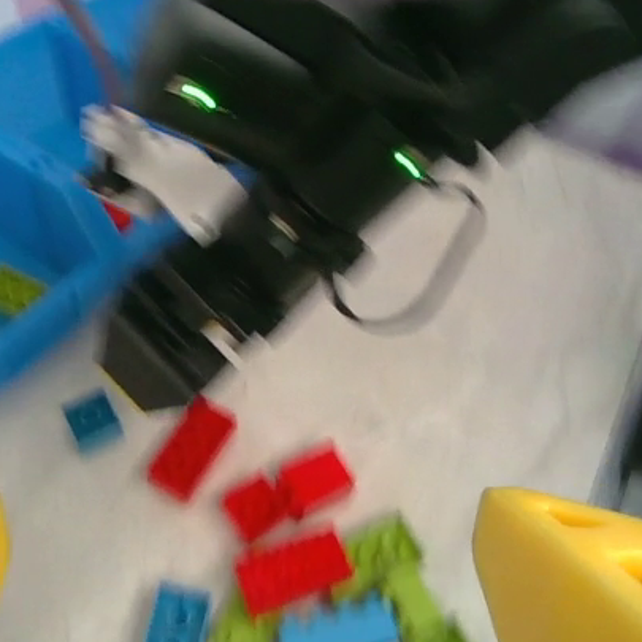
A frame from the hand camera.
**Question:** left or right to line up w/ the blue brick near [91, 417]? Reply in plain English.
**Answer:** To center on the blue brick near [91, 417], the arm must translate left.

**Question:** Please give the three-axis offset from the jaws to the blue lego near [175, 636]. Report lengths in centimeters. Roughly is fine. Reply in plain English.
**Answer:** Measured from the fingertips in the gripper frame, the blue lego near [175, 636] lies 3 cm to the left, 25 cm down and 15 cm forward.

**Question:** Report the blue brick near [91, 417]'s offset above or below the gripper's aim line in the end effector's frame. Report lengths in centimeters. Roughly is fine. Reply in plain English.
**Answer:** For the arm to point straight at the blue brick near [91, 417], its up/down shift in the gripper frame is 19 cm down.

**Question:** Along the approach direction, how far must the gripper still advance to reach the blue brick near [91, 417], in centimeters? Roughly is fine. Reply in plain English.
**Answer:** Along the gripper's pointing direction, the blue brick near [91, 417] lies ahead of the fingertips by 27 cm.

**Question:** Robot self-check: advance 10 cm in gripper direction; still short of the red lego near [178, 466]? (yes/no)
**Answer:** Yes

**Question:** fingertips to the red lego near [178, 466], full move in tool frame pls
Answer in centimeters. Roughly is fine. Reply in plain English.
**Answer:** The hand-frame displacement from the fingertips to the red lego near [178, 466] is 4 cm to the left, 21 cm down and 24 cm forward.

